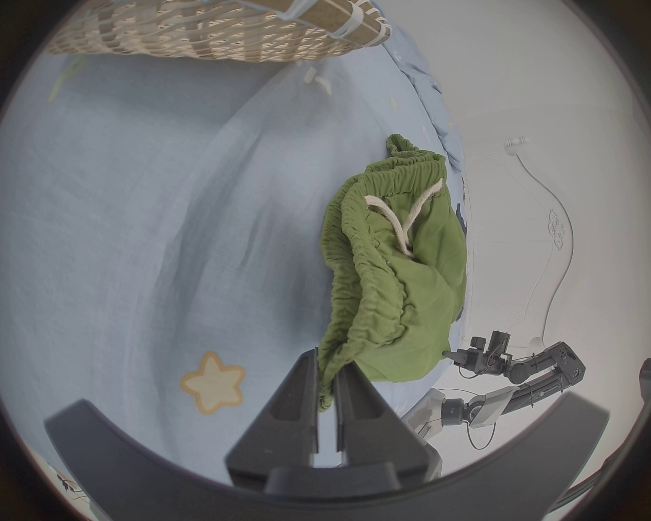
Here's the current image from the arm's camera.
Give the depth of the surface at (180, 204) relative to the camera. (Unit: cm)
Its depth is about 6.5 centimeters.
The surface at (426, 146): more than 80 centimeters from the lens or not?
No
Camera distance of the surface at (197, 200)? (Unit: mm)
Maybe 71 millimeters.
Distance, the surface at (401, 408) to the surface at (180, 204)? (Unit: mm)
approx 399 millimeters
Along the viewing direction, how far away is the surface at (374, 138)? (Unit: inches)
Close to 7.1 inches.
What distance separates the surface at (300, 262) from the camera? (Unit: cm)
Around 11.2 centimeters.
